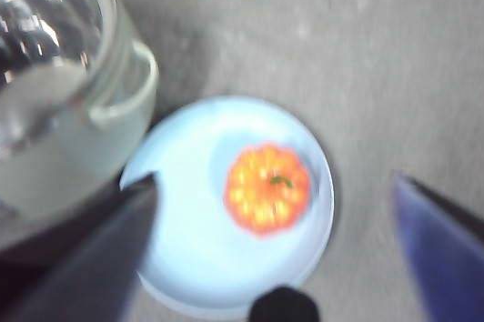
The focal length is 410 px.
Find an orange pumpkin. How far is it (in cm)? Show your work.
Position in the image: (268, 181)
Endpoints: (255, 233), (279, 147)
Size in the image = sqrt((279 - 255)^2 + (233 - 147)^2) = 89 px
Actual size: about 7.8 cm
Distance = focal length * actual size / size in the image = 410 * 7.8 / 89 = 35.9 cm
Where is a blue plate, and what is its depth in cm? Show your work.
Position in the image: (206, 267)
Endpoints: (208, 99), (251, 304)
Size in the image = sqrt((251 - 208)^2 + (304 - 99)^2) = 209 px
Actual size: about 20.0 cm
Distance = focal length * actual size / size in the image = 410 * 20.0 / 209 = 39.2 cm
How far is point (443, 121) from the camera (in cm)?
45.1
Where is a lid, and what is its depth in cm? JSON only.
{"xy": [46, 33], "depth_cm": 43.7}
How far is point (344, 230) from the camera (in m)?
0.396
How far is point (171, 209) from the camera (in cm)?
40.0
